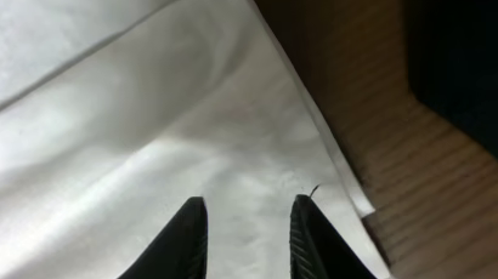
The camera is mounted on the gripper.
> Of the two upright gridlines in a rule-of-thirds overlay, which one, right or left, is more distant from the white cloth near [24, 216]?
1. left
2. right
2.
> If you stood beside the camera facing the same way as the lens, which side is the white cloth near [24, 216] on, left or right?
1. left
2. right
1.
